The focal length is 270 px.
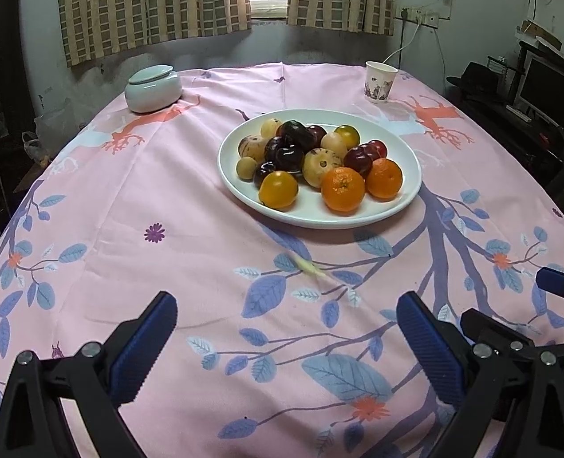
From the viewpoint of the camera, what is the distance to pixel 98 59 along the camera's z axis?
0.921 metres

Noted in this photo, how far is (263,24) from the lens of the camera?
945mm

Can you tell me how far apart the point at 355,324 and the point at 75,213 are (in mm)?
360

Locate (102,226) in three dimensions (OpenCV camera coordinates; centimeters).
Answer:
(-21.7, -0.1, 28.0)

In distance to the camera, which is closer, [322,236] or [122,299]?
[122,299]

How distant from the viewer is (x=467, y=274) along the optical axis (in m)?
0.233

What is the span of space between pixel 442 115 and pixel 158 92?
614 millimetres

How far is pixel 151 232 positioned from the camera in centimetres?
27.7

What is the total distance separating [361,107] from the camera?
50.4 centimetres

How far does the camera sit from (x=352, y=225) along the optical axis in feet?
0.826

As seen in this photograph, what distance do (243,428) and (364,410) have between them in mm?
83

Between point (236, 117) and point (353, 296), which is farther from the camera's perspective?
point (236, 117)

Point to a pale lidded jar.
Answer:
(153, 84)

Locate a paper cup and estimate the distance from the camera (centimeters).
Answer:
(380, 76), 47.6 centimeters

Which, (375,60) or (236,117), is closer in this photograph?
(236,117)

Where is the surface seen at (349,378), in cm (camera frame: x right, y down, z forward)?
(4.9, 11.0, 17.4)

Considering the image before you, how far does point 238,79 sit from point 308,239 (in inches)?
21.40

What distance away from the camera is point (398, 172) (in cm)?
28.3

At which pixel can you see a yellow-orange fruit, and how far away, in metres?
(278, 190), 0.273 metres

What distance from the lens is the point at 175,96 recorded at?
53.3 centimetres

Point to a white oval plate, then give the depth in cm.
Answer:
[412,182], 29.6 cm
